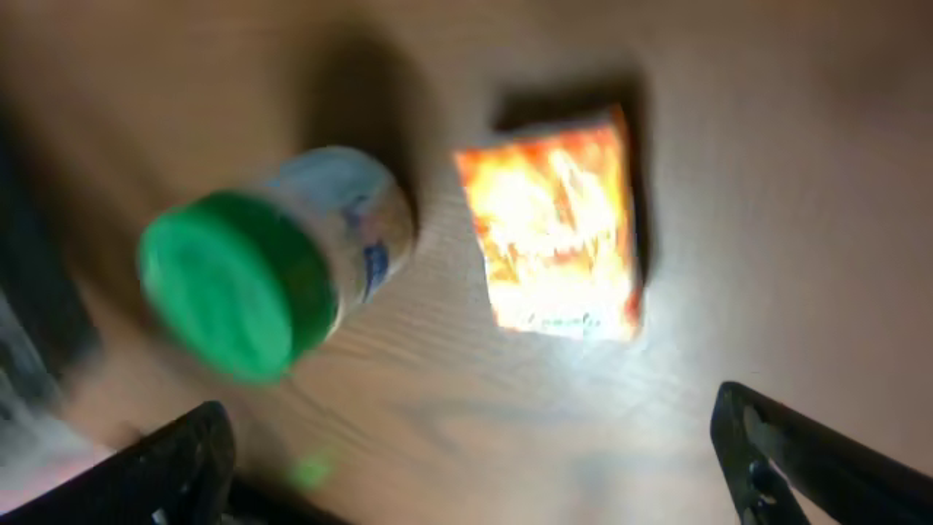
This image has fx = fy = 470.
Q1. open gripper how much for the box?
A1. 2.0 inches

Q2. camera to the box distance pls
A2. 6.0 inches

